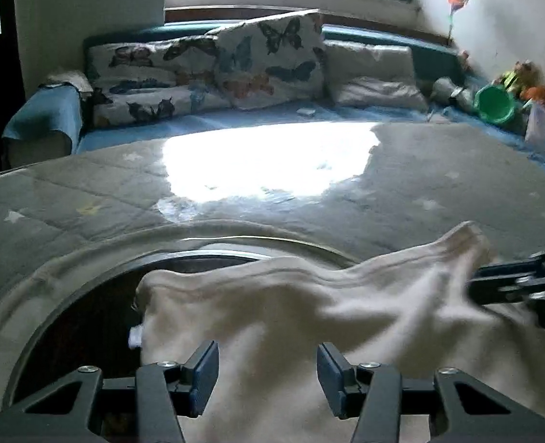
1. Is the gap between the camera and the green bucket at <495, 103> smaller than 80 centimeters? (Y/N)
N
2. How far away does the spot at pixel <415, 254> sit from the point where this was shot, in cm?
26.2 centimeters
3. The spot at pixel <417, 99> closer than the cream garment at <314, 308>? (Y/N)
N
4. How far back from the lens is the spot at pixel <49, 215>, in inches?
11.2 inches
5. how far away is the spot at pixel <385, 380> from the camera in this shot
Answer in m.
0.093 meters
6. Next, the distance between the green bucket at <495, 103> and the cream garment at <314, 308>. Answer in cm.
216.1 centimeters
